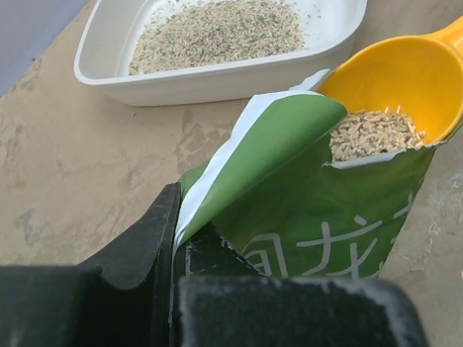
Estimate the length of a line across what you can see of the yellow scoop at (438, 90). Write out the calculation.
Real size ≈ 4.8 cm
Edge pixels: (414, 36), (455, 126)
Size in pixels = √((455 − 414)² + (126 − 36)²) = 99 px
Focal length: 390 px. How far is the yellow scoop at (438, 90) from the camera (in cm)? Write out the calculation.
Depth = focal length × real size ÷ size in pixels = 390 × 4.8 ÷ 99 = 18.9 cm
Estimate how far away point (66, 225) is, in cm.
45.8
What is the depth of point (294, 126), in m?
0.11
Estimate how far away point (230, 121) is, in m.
0.45
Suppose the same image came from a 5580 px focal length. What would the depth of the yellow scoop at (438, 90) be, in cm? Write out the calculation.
Depth = focal length × real size ÷ size in pixels = 5580 × 4.8 ÷ 99 = 270.5 cm
